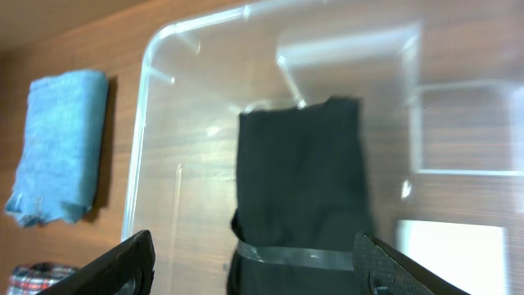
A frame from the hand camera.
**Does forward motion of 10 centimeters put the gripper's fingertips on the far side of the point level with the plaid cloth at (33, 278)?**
No

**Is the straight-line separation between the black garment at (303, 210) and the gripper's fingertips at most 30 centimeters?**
Yes

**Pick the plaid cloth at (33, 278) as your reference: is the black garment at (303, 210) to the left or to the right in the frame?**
right

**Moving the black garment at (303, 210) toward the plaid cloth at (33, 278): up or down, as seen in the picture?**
down

